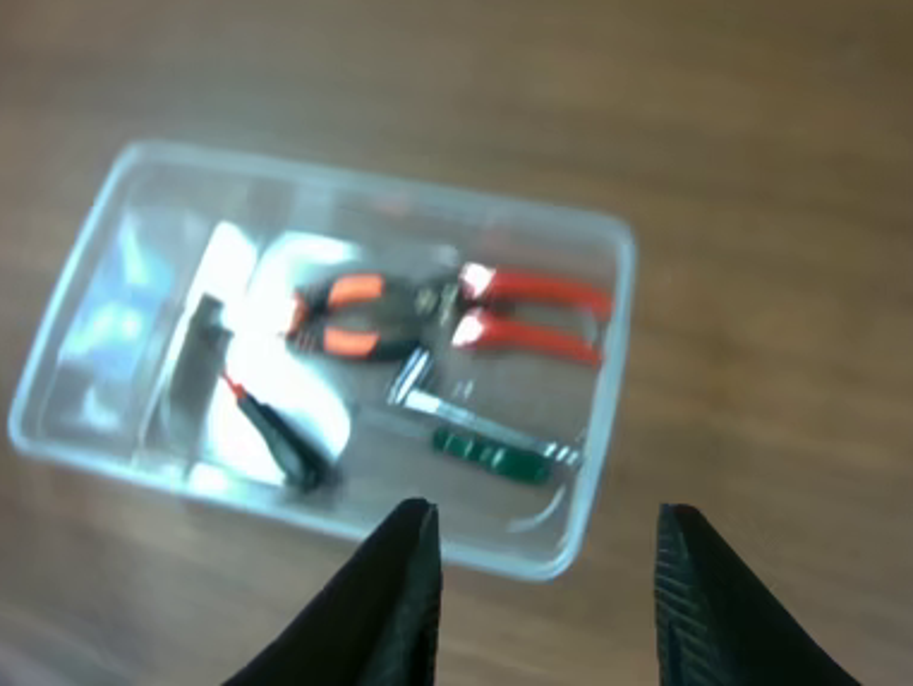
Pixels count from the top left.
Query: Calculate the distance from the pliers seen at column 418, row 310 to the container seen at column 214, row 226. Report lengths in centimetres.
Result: 16cm
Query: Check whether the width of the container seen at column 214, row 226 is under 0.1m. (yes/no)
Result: No
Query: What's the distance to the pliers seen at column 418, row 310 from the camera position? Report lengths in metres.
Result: 0.50m
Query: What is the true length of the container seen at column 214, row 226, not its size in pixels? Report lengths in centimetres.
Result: 33cm
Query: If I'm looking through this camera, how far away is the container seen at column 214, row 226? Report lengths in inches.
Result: 21in
